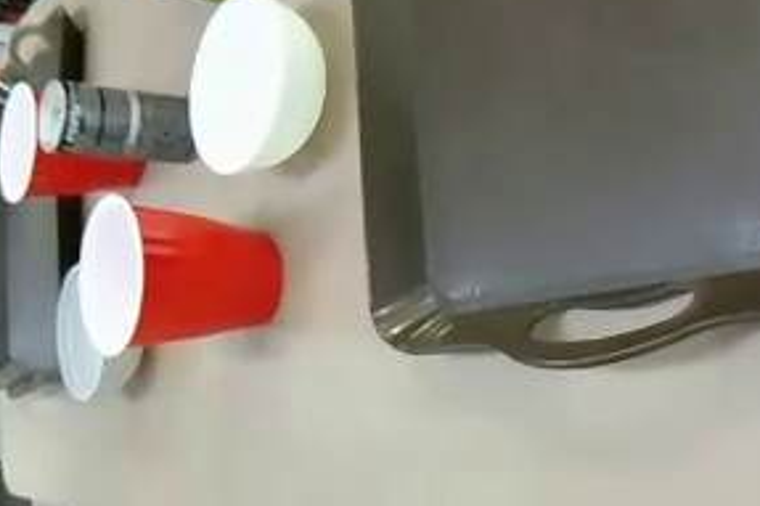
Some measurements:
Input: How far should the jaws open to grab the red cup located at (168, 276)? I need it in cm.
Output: 8 cm.
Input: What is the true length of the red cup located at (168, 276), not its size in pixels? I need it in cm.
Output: 13 cm.
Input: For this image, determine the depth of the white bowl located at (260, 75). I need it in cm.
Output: 56 cm.
